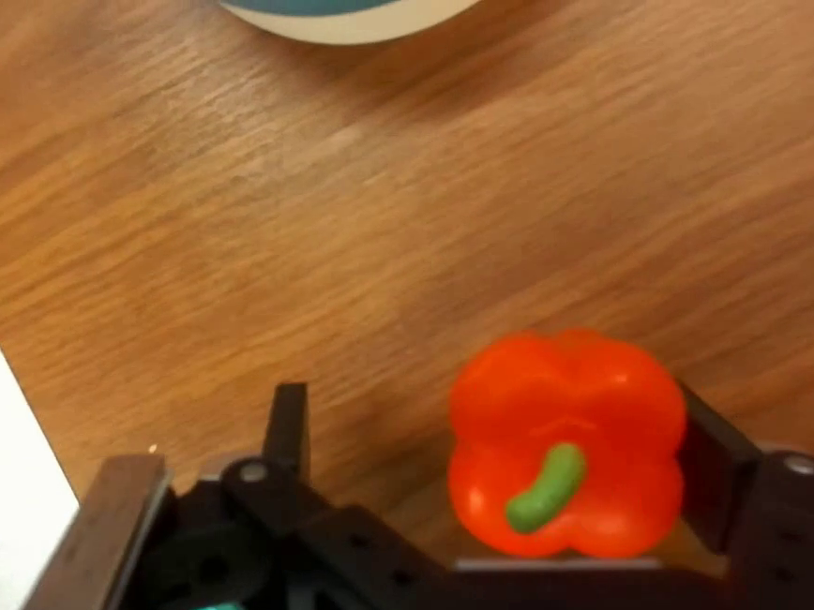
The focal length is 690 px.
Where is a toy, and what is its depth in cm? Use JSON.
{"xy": [566, 404], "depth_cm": 12.8}
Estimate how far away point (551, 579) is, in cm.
9.5
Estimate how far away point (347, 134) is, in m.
0.19
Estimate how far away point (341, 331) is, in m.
0.20
